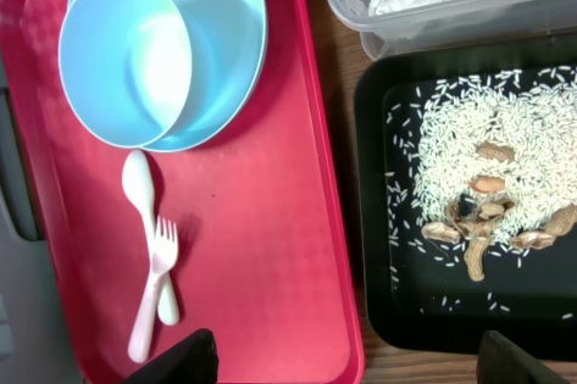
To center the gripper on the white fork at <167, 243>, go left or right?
Left, I think.

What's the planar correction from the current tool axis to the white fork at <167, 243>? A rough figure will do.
Move the gripper 0.15 m left and 0.10 m down.

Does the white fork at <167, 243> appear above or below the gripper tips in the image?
In the image, the white fork at <167, 243> is above the gripper tips.

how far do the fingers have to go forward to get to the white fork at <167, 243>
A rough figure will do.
Still 0.22 m.

